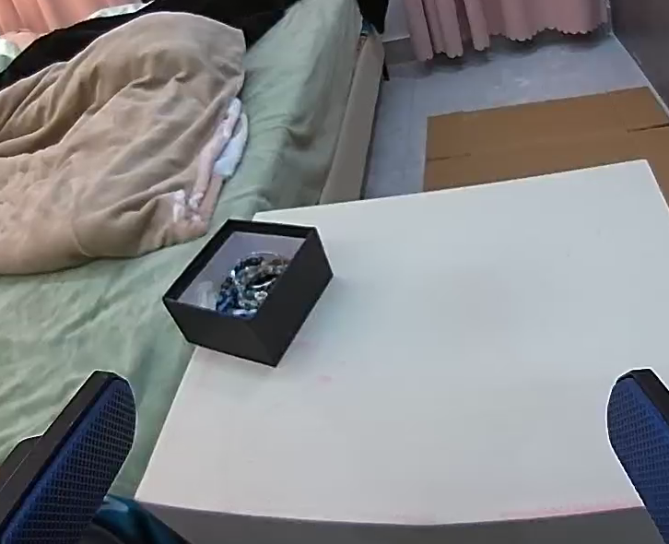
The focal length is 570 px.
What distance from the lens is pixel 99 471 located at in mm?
96

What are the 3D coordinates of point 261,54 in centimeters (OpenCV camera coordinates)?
(-15.7, -44.8, 111.7)

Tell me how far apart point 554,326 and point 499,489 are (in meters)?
0.140

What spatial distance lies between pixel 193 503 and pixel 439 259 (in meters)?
0.296

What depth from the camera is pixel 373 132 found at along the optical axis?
1633 mm

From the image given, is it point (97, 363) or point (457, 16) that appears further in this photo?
point (457, 16)

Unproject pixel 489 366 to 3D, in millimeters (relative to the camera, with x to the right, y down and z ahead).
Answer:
(113, 71, 405)

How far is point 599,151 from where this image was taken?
1.255m

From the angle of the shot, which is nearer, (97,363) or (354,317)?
(354,317)

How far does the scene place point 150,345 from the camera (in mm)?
533

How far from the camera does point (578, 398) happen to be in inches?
14.06

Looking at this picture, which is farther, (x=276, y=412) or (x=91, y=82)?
(x=91, y=82)

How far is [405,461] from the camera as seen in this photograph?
0.367 m

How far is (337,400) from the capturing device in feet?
1.392

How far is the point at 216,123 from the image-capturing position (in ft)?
2.741

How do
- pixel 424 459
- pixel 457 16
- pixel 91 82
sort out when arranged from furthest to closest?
pixel 457 16, pixel 91 82, pixel 424 459

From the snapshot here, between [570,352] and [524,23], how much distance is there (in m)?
1.638

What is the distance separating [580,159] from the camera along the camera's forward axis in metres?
1.251

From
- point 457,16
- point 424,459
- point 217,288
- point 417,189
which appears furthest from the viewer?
point 457,16

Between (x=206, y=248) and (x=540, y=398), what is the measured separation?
0.322 m

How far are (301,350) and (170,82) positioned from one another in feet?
1.947

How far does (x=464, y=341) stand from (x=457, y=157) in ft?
3.500

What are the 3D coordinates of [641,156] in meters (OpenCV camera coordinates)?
(0.729, -0.262, 1.189)
